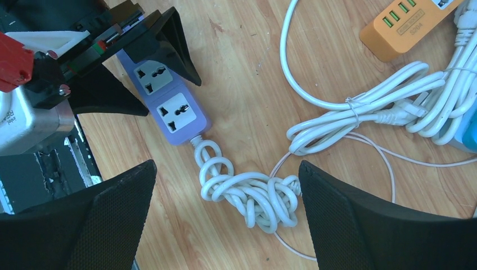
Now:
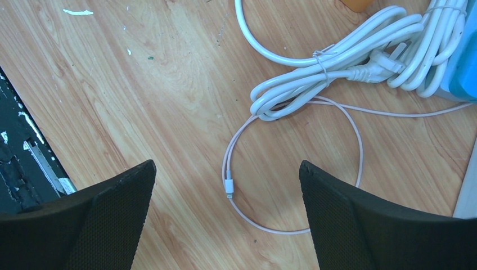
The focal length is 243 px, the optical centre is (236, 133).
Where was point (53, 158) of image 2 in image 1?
[89, 156]
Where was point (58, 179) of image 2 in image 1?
[91, 176]
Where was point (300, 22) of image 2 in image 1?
[332, 63]
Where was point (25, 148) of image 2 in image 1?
[65, 143]
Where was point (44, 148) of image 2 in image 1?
[83, 146]
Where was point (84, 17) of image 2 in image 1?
hidden
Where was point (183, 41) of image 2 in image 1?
[226, 66]
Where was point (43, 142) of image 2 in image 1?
[82, 140]
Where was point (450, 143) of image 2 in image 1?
[458, 190]
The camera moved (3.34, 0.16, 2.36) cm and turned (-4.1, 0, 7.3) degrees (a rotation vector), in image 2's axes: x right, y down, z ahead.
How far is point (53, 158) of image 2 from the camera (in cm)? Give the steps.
In image 1: (89, 156)
Lens distortion: small
Corrected for the turn = (89, 156) rotated by (4.1, 0, -7.3) degrees = (93, 157)
Shift in x = 93 − 53 = 40 px
Pixels from centre = 93 − 236 = -143 px
Depth = (focal length × move right − pixels from centre × move ahead) ÷ shift = (243 × 3.34 − (-143) × 2.36) ÷ 40 = (811.62 − (-337.48)) ÷ 40 = 1149.1 ÷ 40 = 28.7 cm
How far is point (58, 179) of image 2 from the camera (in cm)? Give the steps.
In image 1: (91, 176)
Lens distortion: small
Corrected for the turn = (91, 176) rotated by (4.1, 0, -7.3) degrees = (98, 176)
Shift in x = 98 − 58 = 40 px
Pixels from centre = 98 − 236 = -138 px
Depth = (focal length × move right − pixels from centre × move ahead) ÷ shift = (243 × 3.34 − (-138) × 2.36) ÷ 40 = (811.62 − (-325.68)) ÷ 40 = 1137.3 ÷ 40 = 28.4 cm
